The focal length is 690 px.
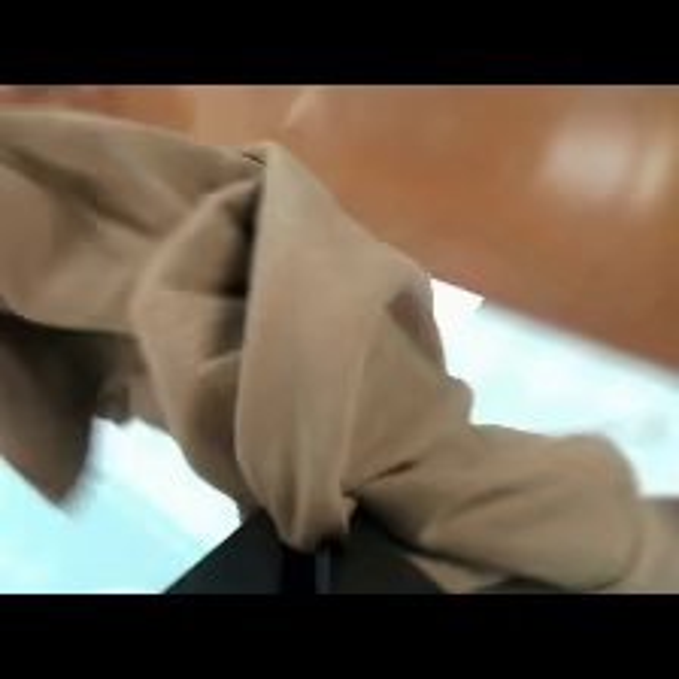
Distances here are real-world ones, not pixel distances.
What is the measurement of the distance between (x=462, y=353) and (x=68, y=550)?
478 mm

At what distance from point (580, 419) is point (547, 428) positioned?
32mm

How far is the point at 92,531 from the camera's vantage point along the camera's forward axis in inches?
30.20

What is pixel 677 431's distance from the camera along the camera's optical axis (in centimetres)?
62.6

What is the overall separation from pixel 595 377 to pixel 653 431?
0.073 meters

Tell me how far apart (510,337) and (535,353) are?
3.0 centimetres

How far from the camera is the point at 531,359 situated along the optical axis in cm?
70.4

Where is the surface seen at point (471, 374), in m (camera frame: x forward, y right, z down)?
(0.715, 0.182, -0.003)

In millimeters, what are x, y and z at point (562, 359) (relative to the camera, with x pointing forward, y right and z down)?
(694, 267, -18)

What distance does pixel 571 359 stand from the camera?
2.266ft

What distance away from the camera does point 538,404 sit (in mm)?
677

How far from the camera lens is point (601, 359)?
681mm

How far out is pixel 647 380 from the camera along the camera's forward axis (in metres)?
0.655

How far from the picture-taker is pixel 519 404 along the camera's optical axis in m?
0.682

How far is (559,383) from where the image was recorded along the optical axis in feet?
2.237

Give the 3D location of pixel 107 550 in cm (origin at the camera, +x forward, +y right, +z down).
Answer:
(74.9, -20.2, 18.7)
